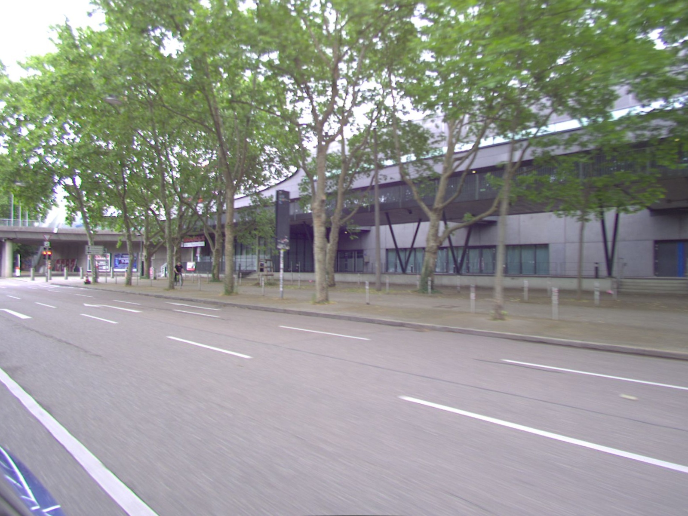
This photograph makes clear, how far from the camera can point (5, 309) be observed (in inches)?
576

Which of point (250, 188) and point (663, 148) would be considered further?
point (250, 188)

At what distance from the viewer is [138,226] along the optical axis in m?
50.0

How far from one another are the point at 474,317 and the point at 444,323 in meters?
1.21

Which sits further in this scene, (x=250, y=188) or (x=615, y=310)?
(x=250, y=188)

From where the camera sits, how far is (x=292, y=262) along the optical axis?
2018 inches

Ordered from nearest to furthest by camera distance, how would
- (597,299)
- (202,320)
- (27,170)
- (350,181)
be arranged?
1. (202,320)
2. (597,299)
3. (350,181)
4. (27,170)

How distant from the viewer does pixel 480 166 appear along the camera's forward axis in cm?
3704

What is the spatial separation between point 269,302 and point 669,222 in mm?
28676

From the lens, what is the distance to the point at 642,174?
16823 mm

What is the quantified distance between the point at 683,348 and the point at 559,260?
29.0 meters

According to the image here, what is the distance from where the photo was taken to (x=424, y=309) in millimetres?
14986

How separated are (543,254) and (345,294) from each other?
2196 centimetres

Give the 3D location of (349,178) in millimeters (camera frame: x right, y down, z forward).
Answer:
(378, -5072, 28159)

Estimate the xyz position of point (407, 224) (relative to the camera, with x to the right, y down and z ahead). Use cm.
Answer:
(680, -343, 4531)

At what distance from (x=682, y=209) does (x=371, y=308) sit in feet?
87.5

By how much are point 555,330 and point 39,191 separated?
3479 centimetres

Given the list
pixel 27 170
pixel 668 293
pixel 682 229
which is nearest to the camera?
pixel 668 293

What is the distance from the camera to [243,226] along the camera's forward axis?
38091 mm

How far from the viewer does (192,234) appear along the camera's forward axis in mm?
47959

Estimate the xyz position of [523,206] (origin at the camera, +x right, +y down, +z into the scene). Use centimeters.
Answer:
(1245, -346, 2932)

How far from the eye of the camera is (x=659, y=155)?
14.6 m

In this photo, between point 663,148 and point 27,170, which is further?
point 27,170
